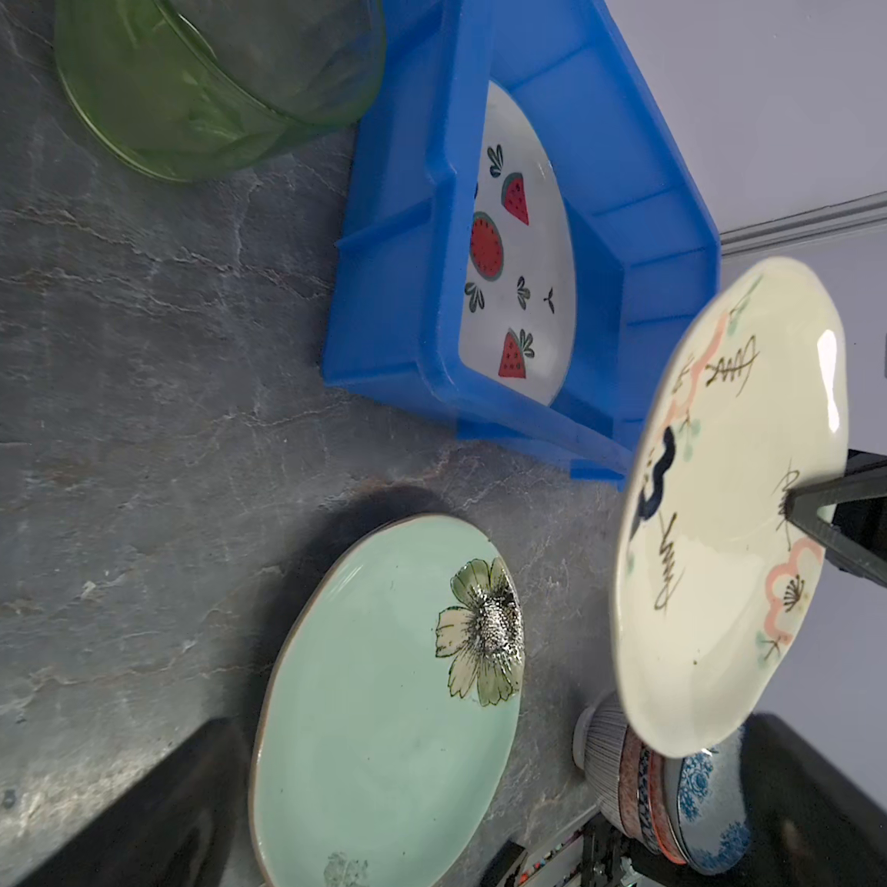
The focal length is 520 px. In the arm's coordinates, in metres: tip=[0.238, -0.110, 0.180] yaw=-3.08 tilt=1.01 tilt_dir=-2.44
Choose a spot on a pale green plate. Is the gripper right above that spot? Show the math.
Pale green plate: pixel (382, 755)
Spot straight below the gripper: (121, 618)
Gap right in the image ≈ 0.126 m
Gap up in the image ≈ -0.092 m
Image right, in the arm's axes = (cos(yaw), sin(yaw)) = (cos(-3.08), sin(-3.08)) = (-0.998, -0.062)
Image up, in the arm's axes = (-sin(yaw), cos(yaw)) = (0.062, -0.998)
Move = gap right × image right + gap up × image up = 0.126 × (-0.998, -0.062) + (-0.092) × (0.062, -0.998) = (-0.131, 0.084) m
New position = tip + move = (0.238, -0.110) + (-0.131, 0.084) = (0.107, -0.026) m
Length of the move = √((-0.131)² + 0.084²) = 0.156 m
Lined up (within 0.02 m)? 0.156 ≥ 0.02, so no
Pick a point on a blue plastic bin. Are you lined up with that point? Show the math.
Blue plastic bin: pixel (546, 46)
Spot straight below the gripper: (121, 618)
Gap right in the image ≈ 0.189 m
Gap up in the image ≈ 0.298 m
Image right, in the arm's axes = (cos(yaw), sin(yaw)) = (cos(-3.08), sin(-3.08)) = (-0.998, -0.062)
Image up, in the arm's axes = (-sin(yaw), cos(yaw)) = (0.062, -0.998)
Move = gap right × image right + gap up × image up = 0.189 × (-0.998, -0.062) + 0.298 × (0.062, -0.998) = (-0.170, -0.309) m
New position = tip + move = (0.238, -0.110) + (-0.170, -0.309) = (0.068, -0.419) m
Length of the move = √((-0.170)² + (-0.309)²) = 0.353 m
Lined up (within 0.02 m)? 0.353 ≥ 0.02, so no
